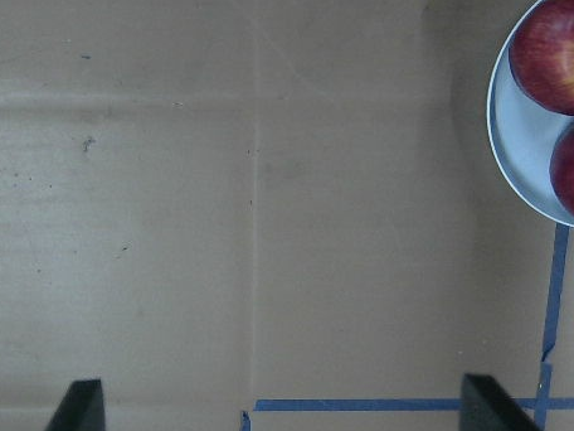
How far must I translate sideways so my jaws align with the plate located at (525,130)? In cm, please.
19.0 cm right
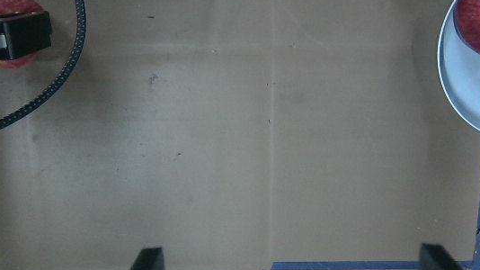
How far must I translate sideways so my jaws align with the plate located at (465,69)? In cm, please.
19.1 cm right
